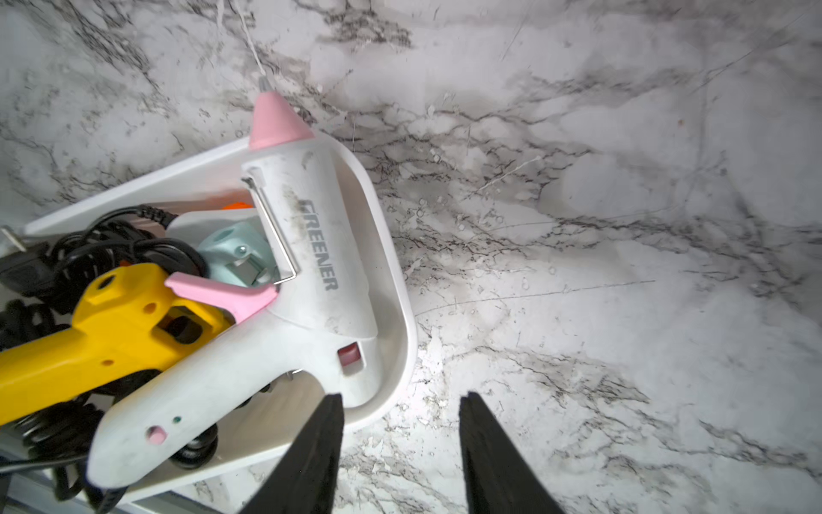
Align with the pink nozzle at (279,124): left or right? Relative to the end effector, the pink nozzle at (279,124) falls on the left.
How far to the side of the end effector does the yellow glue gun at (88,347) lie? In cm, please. The left/right displacement of the yellow glue gun at (88,347) relative to the tool tip is 14.1 cm to the left.
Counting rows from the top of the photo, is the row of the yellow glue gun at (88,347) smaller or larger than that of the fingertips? The row number is smaller for the yellow glue gun at (88,347).
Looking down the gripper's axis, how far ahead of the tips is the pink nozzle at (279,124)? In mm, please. The forward distance from the fingertips along the approach axis to the pink nozzle at (279,124) is 80 mm.
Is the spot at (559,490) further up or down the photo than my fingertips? In the photo, the spot at (559,490) appears further down.
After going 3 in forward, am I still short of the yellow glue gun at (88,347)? No
